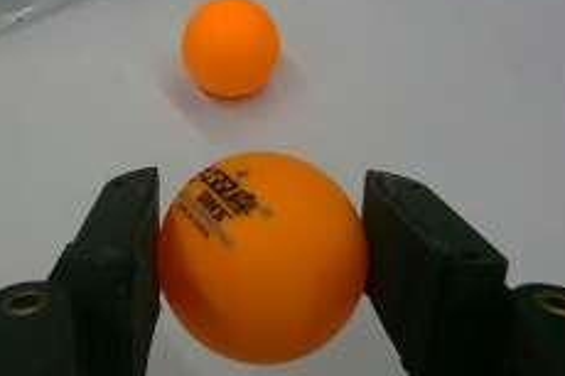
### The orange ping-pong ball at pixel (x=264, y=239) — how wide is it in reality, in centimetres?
About 3.2 cm.

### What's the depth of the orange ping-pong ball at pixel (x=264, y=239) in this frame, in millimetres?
About 71 mm.

